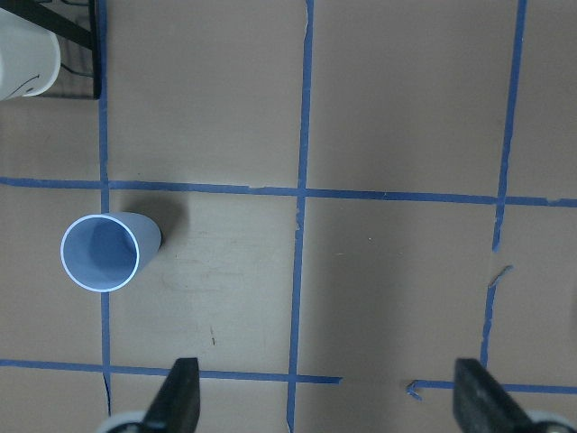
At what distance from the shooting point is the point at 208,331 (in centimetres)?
52.8

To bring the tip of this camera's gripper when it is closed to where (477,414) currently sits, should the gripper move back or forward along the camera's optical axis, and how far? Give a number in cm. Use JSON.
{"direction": "back", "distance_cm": 3.3}

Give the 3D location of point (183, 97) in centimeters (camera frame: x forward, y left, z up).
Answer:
(49.3, 12.7, 14.2)

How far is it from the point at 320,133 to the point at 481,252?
0.799 ft

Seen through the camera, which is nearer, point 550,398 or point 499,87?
point 499,87

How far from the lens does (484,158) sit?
0.50m

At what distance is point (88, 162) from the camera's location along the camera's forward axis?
50.4 centimetres

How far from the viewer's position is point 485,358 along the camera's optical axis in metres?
0.53

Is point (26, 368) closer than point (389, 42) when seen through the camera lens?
No

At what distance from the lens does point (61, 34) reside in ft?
1.34

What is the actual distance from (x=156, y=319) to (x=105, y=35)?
34.6 cm

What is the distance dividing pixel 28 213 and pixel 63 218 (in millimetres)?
44

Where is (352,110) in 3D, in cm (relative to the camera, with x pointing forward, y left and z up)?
(49.2, -7.3, 12.7)

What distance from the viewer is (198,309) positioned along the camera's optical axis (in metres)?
0.53

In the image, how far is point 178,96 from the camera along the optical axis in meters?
0.49

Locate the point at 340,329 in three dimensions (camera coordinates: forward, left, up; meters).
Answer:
(0.525, -0.062, -0.140)

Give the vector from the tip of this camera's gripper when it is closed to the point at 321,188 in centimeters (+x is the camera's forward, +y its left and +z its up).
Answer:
(34.3, -2.4, 9.4)

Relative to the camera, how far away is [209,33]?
483 mm

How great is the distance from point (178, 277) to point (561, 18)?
54.4cm

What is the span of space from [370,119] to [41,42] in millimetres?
347

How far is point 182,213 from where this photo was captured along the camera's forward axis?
511mm

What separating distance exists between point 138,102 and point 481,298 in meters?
0.48

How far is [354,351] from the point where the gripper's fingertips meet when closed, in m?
0.39

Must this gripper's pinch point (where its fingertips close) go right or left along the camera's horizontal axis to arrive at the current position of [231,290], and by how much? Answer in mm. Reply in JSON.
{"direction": "left", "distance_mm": 87}

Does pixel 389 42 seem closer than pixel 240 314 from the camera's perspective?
Yes
